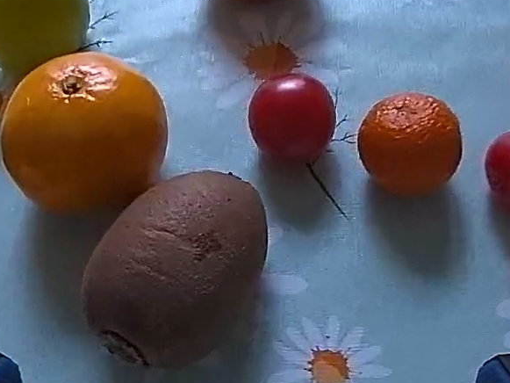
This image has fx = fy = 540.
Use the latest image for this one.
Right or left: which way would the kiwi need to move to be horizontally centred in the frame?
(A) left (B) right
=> (B)
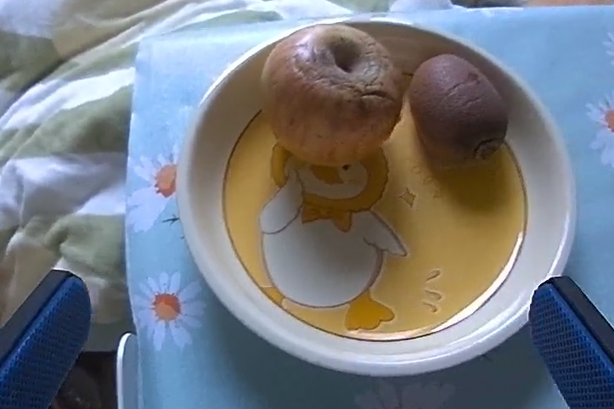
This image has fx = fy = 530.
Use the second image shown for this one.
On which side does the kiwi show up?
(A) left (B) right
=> (B)
